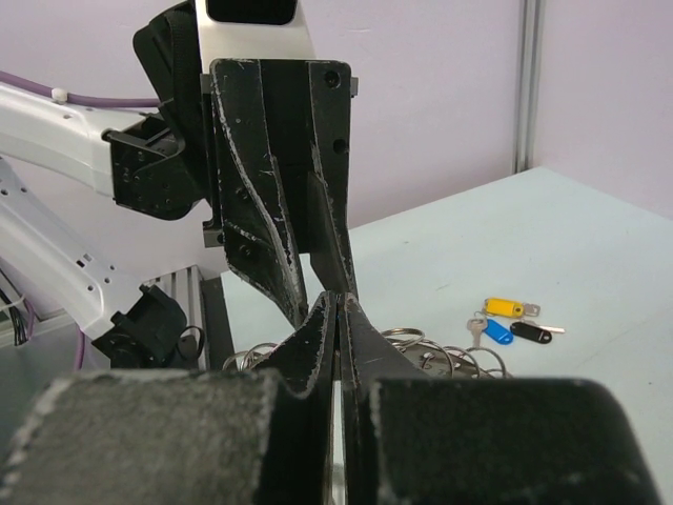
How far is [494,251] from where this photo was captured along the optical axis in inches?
25.87

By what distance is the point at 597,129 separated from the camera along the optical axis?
0.71 m

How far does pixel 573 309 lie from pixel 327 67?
1.568 feet

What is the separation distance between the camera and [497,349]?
1.625 feet

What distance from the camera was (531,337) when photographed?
496 millimetres

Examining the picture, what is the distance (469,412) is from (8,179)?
479 mm

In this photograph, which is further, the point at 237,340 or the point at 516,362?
the point at 237,340

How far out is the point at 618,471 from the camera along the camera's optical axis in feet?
0.10

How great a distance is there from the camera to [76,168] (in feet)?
1.02

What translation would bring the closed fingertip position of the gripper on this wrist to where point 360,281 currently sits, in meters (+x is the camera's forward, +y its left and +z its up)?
(0.508, -0.031, -0.025)

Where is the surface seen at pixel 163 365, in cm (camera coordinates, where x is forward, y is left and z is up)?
(45.7, 19.9, -12.4)

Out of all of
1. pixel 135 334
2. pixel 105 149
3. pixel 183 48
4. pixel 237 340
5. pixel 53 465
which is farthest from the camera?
pixel 237 340

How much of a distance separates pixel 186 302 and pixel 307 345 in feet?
2.13

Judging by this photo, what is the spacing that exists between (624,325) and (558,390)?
561 mm

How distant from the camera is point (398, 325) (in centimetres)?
56.0

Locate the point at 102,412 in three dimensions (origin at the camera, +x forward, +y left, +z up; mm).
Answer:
(33, 19, -13)

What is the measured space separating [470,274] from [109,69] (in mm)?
608

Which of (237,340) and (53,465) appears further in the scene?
(237,340)

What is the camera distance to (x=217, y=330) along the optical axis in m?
0.63

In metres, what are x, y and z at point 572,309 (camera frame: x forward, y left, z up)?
(0.525, -0.298, -0.071)

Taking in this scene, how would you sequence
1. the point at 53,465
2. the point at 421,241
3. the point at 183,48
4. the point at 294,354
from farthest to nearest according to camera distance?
1. the point at 421,241
2. the point at 183,48
3. the point at 294,354
4. the point at 53,465

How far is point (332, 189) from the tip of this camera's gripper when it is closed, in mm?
58

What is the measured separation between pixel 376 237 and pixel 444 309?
232mm

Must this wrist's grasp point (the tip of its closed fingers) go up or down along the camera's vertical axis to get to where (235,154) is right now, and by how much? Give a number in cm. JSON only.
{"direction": "up", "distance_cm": 6.0}

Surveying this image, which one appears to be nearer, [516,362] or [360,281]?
[516,362]

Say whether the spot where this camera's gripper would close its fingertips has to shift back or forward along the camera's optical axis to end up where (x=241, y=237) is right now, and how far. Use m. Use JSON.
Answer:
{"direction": "forward", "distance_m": 0.041}

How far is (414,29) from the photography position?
0.71 meters
